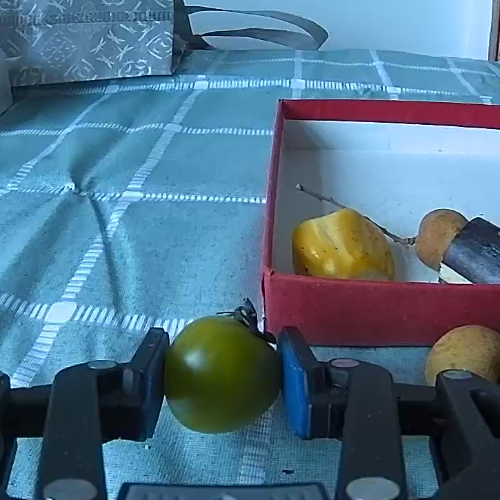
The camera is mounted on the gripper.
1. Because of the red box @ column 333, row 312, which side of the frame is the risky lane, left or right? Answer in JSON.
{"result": "right"}
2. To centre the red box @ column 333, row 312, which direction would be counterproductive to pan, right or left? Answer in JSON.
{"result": "left"}
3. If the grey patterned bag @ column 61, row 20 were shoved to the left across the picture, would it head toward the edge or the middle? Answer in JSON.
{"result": "the edge"}
